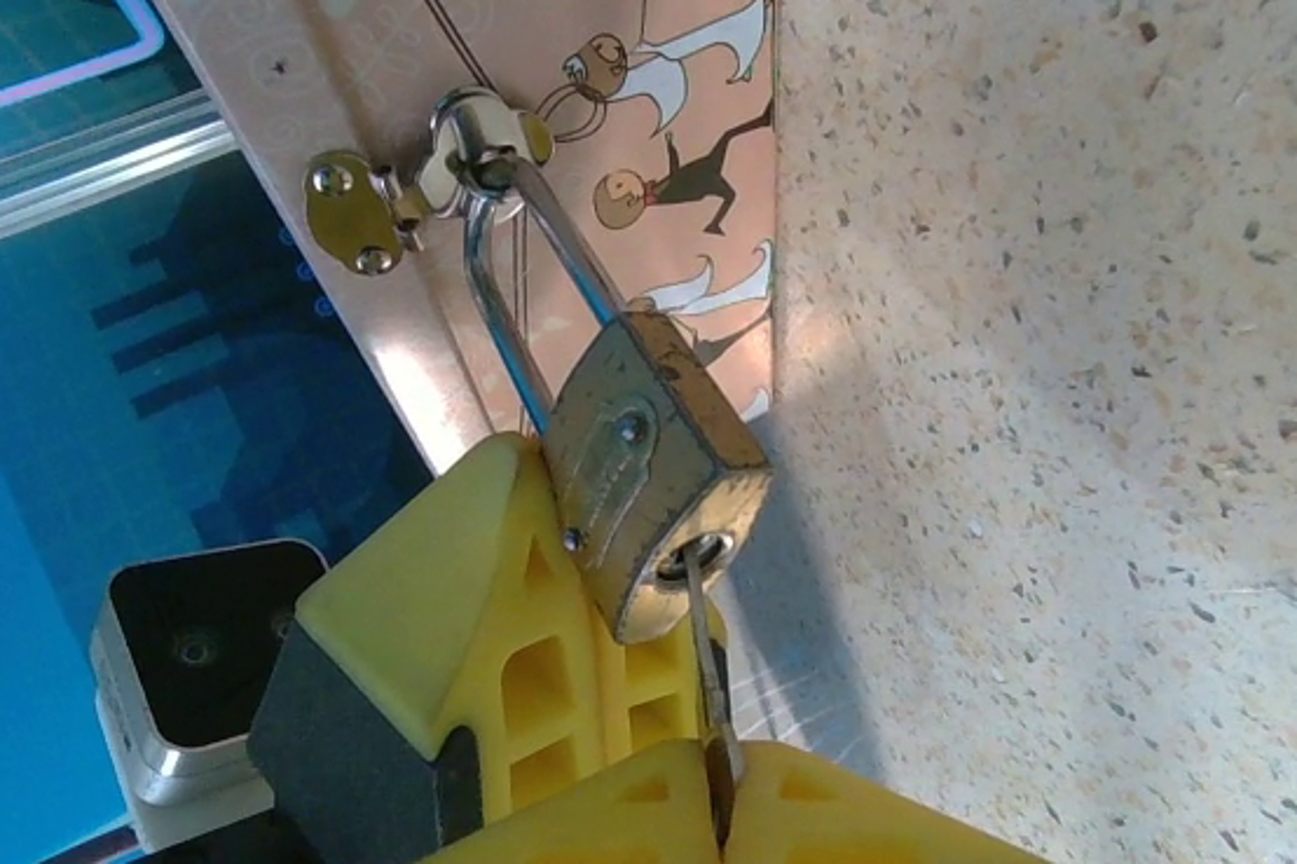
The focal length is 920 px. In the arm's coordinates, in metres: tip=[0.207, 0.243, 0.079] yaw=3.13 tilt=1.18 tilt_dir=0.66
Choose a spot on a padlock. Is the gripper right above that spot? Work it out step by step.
Padlock: at (654, 485)
Going straight down, the gripper lands at: (1239, 497)
Gap right in the picture ≈ -0.030 m
Gap up in the picture ≈ 0.010 m
Picture right, in the arm's axes = (cos(yaw), sin(yaw)) = (cos(3.13), sin(3.13)) = (-1.000, 0.012)
Picture up, in the arm's axes = (-sin(yaw), cos(yaw)) = (-0.012, -1.000)
Move = gap right × picture right + gap up × picture up = -0.030 × (-1.000, 0.012) + 0.010 × (-0.012, -1.000) = (0.030, -0.010) m
Goal = tip + move = (0.207, 0.243) + (0.030, -0.010) = (0.237, 0.233) m
Length of the move = √(0.030² + (-0.010)²) = 0.032 m
Lined up (within 0.02 m)? 0.032 ≥ 0.02, so no
